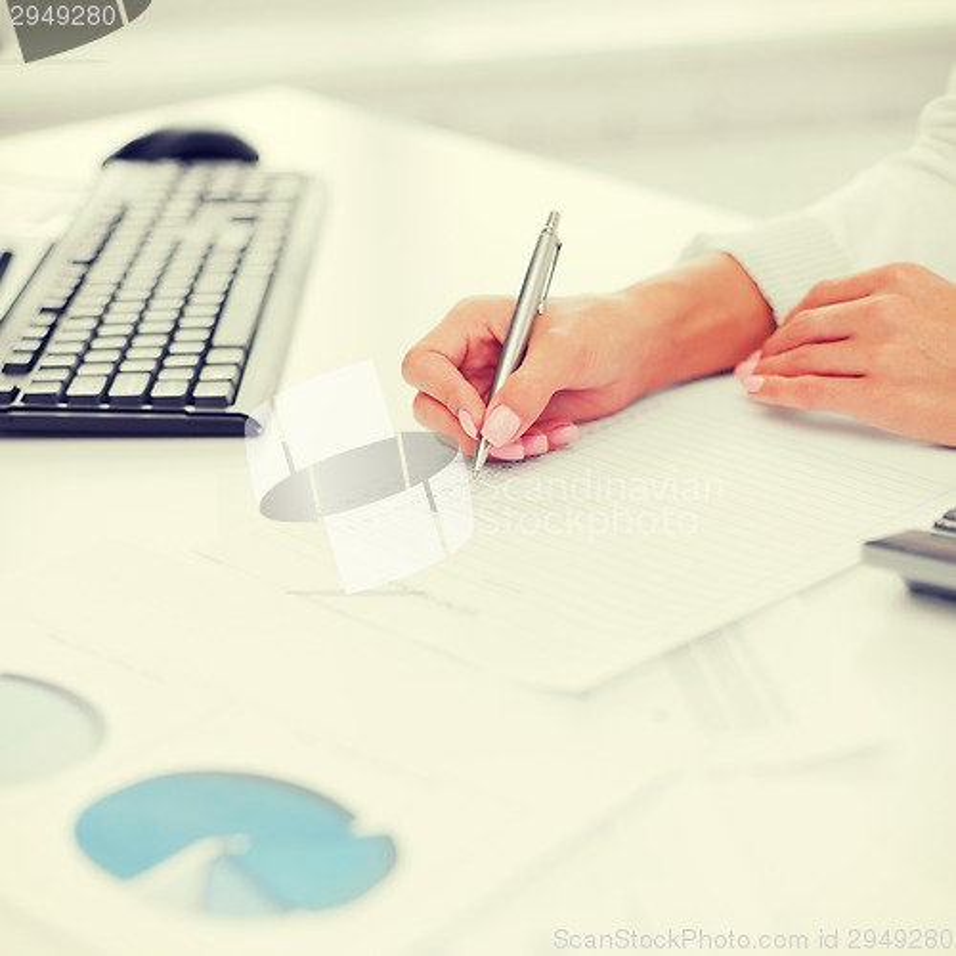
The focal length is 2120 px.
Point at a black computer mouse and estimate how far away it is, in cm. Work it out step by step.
Pixel: (188, 146)
Edges: (108, 157), (251, 148)
Apparent size = √((251 - 108)² + (157 - 148)²) = 143 px
Physical size ≈ 9.9 cm
Depth = focal length × physical size / apparent size = 2120 × 9.9 / 143 = 146.8 cm
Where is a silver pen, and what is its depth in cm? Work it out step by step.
Pixel: (524, 316)
Edges: (473, 477), (559, 213)
Apparent size = √((559 - 473)² + (477 - 213)²) = 278 px
Physical size ≈ 13.8 cm
Depth = focal length × physical size / apparent size = 2120 × 13.8 / 278 = 105.2 cm
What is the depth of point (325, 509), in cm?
97.0
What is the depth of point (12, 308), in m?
1.143
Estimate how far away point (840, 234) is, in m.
1.187
